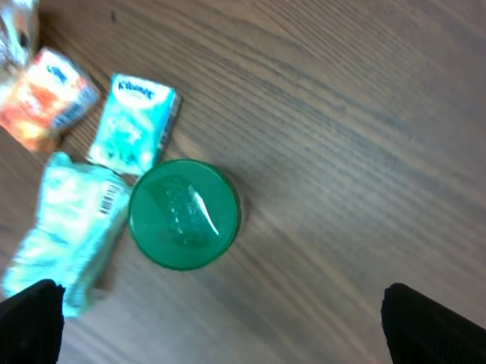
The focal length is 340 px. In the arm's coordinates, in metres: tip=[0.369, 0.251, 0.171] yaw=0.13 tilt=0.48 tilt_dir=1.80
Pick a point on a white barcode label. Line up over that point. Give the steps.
White barcode label: at (113, 189)
Going straight down, the gripper lands at: (243, 230)
Gap right in the picture ≈ -0.104 m
Gap up in the picture ≈ 0.033 m
Picture right, in the arm's axes = (cos(yaw), sin(yaw)) = (cos(0.13), sin(0.13)) = (0.992, 0.130)
Picture up, in the arm's axes = (-sin(yaw), cos(yaw)) = (-0.130, 0.992)
Move = gap right * picture right + gap up * picture up = -0.104 * (0.992, 0.130) + 0.033 * (-0.130, 0.992) = (-0.107, 0.019) m
Goal = tip + move = (0.369, 0.251) + (-0.107, 0.019) = (0.262, 0.270) m
Length of the move = sqrt((-0.107)^2 + 0.019^2) = 0.109 m
Lined up before moving (within 0.02 m)? 0.109 >= 0.02, so no
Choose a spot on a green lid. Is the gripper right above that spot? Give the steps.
Green lid: at (186, 214)
Going straight down, the gripper lands at: (243, 230)
Gap right in the picture ≈ -0.031 m
Gap up in the picture ≈ 0.018 m
Picture right, in the arm's axes = (cos(yaw), sin(yaw)) = (cos(0.13), sin(0.13)) = (0.992, 0.130)
Picture up, in the arm's axes = (-sin(yaw), cos(yaw)) = (-0.130, 0.992)
Move = gap right * picture right + gap up * picture up = -0.031 * (0.992, 0.130) + 0.018 * (-0.130, 0.992) = (-0.033, 0.014) m
Goal = tip + move = (0.369, 0.251) + (-0.033, 0.014) = (0.336, 0.265) m
Length of the move = sqrt((-0.033)^2 + 0.014^2) = 0.036 m
Lined up (within 0.02 m)? 0.036 >= 0.02, so no
